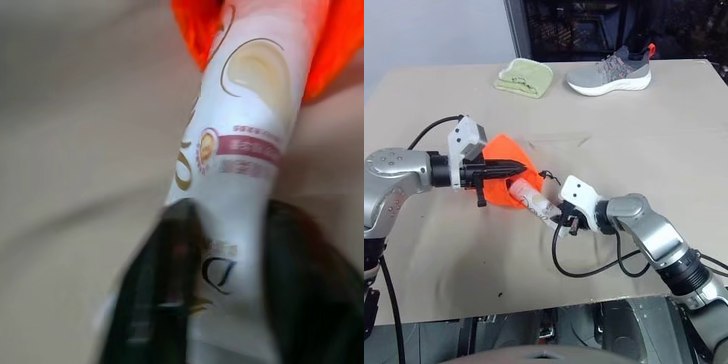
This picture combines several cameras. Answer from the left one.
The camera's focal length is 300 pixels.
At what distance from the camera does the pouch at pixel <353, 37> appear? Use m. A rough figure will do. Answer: Approx. 0.10 meters.
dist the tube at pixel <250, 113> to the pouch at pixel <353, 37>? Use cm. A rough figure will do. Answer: Approx. 5 centimeters.
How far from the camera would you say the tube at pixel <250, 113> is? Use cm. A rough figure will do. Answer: Approx. 9 centimeters.
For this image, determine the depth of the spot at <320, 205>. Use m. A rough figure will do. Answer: Approx. 0.10 meters.
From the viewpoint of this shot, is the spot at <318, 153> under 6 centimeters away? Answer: No.
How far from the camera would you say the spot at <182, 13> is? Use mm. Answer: Approx. 126 millimeters.
